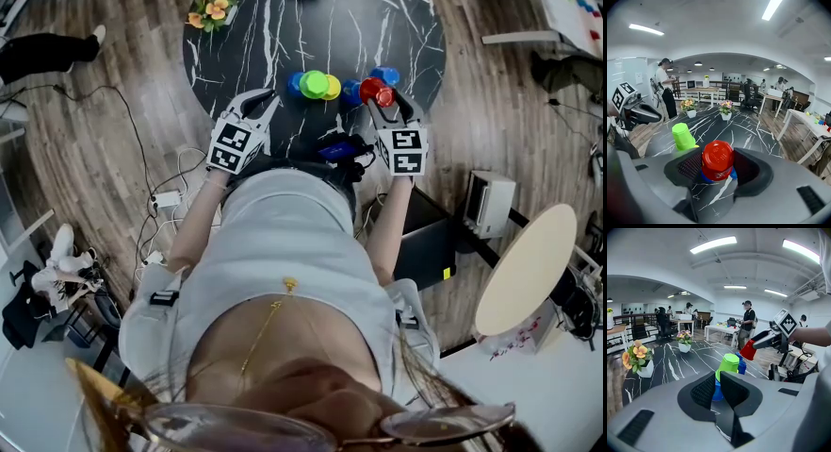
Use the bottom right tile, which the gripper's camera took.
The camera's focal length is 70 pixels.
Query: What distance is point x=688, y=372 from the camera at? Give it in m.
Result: About 0.280 m.
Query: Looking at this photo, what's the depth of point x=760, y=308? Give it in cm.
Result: About 357.8 cm.
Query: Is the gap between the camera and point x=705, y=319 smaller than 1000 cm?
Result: Yes.
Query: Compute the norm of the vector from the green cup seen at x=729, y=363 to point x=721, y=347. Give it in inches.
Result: About 18.0 in.
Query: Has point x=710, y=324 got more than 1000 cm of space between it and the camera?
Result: No.
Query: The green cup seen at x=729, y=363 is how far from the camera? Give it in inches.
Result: About 6.7 in.
